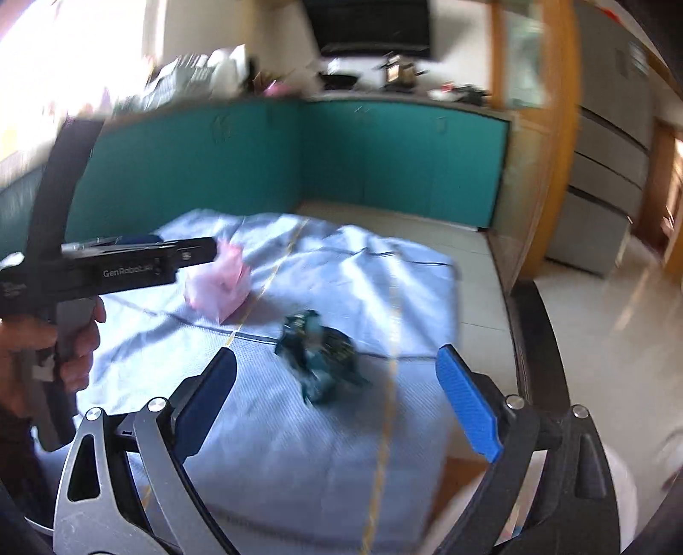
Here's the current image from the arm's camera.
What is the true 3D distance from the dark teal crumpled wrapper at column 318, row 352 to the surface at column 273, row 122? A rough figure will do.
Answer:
56 in.
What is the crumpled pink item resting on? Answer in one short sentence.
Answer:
The crumpled pink item is on the blue cloth.
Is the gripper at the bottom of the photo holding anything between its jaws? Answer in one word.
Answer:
No
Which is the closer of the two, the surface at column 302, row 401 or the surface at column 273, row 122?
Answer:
The surface at column 302, row 401.
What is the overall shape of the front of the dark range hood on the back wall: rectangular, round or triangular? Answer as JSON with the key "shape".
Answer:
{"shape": "rectangular"}
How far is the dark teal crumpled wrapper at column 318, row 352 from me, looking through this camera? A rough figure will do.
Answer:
7 in.
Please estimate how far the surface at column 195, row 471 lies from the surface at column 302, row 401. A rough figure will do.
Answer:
4 in.
